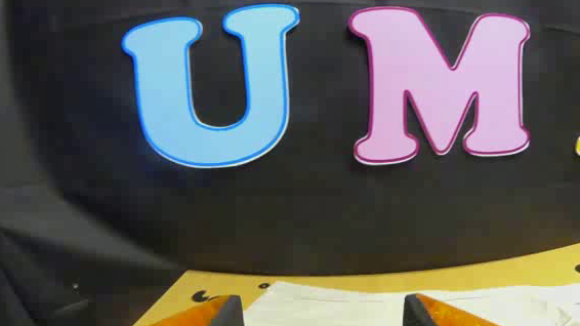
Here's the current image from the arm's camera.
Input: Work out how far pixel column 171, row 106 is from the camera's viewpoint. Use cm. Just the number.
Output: 56.7
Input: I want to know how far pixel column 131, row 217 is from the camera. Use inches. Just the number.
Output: 26.8
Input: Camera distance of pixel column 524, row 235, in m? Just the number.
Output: 0.591
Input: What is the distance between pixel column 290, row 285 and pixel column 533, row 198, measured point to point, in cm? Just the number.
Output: 58.9
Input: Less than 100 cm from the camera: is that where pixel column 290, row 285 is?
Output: Yes.
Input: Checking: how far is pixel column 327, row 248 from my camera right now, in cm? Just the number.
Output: 67.0
